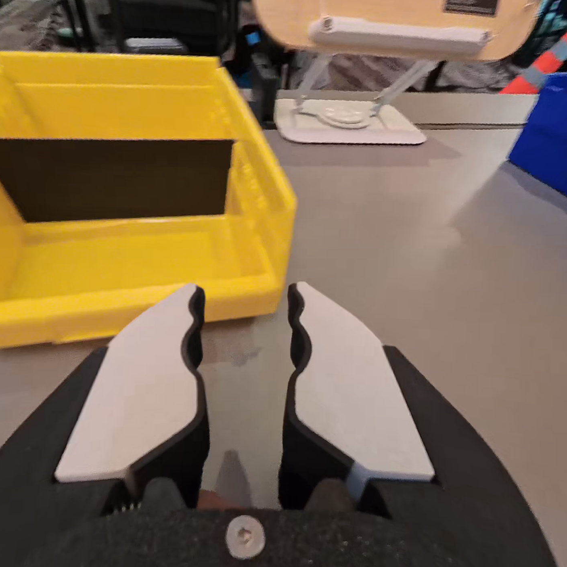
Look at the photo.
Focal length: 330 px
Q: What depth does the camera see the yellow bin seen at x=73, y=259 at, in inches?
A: about 10.3 inches
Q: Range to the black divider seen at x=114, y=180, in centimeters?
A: about 27.6 centimeters
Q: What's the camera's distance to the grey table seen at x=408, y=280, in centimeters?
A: about 30.8 centimeters
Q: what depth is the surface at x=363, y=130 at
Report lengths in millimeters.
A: about 536 millimeters
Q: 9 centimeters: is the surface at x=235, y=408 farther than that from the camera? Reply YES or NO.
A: YES
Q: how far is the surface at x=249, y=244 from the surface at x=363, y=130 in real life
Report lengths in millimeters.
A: about 377 millimeters
